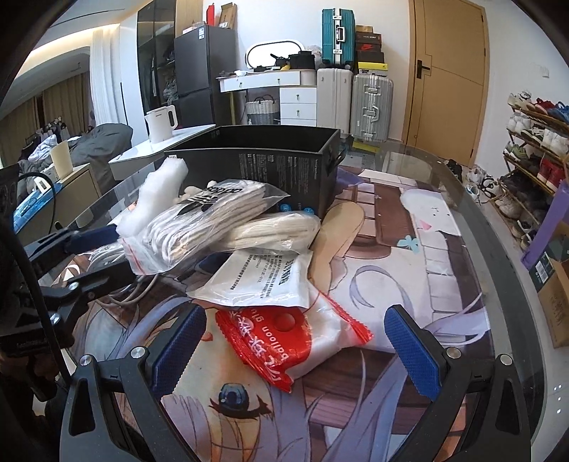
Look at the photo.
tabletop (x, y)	[444, 248]
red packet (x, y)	[284, 341]
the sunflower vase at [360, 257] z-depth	no sunflower vase visible
